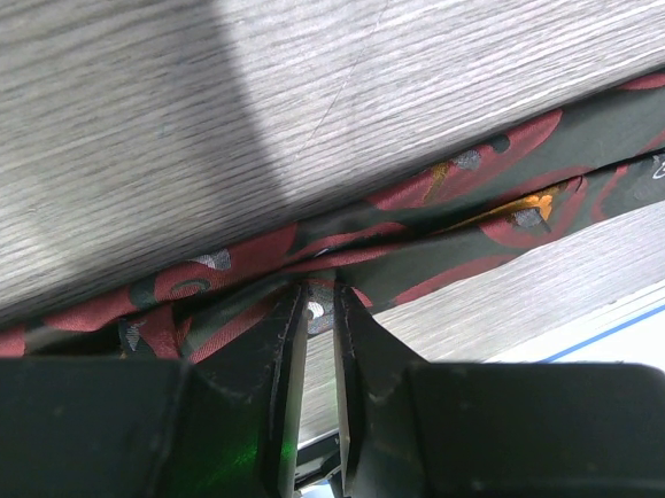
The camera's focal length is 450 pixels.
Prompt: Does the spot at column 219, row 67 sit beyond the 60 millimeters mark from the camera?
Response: Yes.

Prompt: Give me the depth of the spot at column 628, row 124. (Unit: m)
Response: 0.146 meters or so.

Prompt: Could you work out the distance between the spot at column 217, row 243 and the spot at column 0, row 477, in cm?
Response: My estimate is 9.7 centimeters.

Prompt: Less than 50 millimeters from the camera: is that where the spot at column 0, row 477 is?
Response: Yes.

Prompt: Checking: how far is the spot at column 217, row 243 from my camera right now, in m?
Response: Close to 0.124 meters.

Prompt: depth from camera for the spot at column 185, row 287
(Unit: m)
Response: Depth: 0.124 meters.

